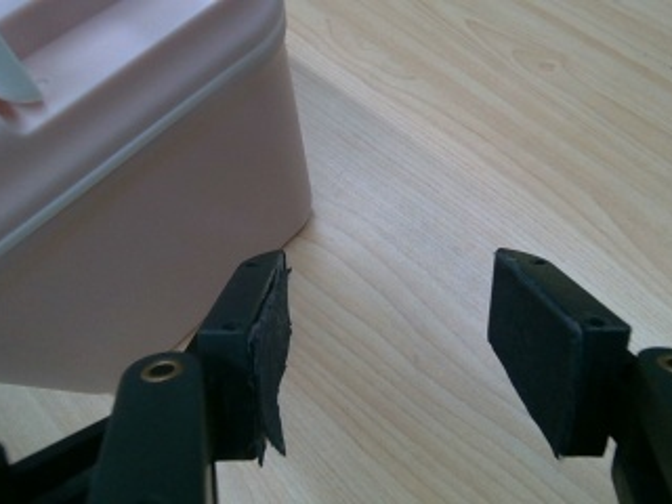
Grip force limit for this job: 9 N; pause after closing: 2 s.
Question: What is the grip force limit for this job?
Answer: 9 N

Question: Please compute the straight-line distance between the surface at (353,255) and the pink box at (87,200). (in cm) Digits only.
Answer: 14.4

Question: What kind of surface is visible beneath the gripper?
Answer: A light wood-grain surface

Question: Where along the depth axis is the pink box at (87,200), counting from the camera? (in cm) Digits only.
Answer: 12.2

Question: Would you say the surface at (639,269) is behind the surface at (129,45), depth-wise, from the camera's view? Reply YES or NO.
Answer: YES

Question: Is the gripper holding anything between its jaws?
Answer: No, the jaws are open with nothing between them.

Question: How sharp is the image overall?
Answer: The image is somewhat soft and grainy, without crisp fine detail.

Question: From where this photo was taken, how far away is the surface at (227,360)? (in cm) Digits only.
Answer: 7.2

